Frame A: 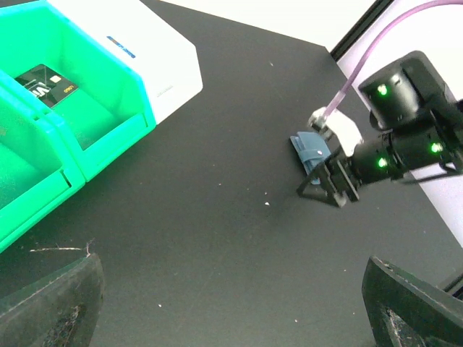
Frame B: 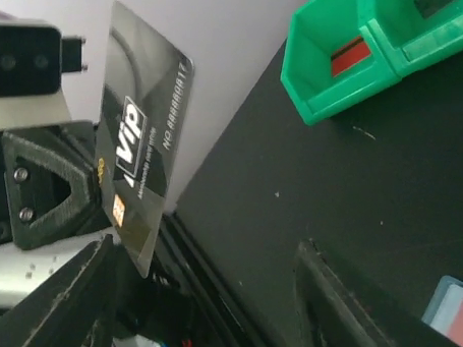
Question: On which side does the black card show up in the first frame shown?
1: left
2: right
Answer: 1

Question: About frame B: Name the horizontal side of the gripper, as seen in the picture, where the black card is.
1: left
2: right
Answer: 1

